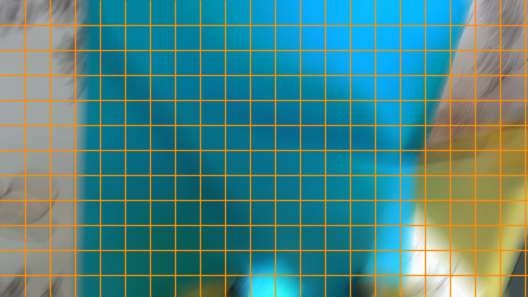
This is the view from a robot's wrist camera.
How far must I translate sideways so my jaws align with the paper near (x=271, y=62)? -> left: 0.6 cm
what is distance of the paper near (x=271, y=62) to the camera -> 7.9 cm
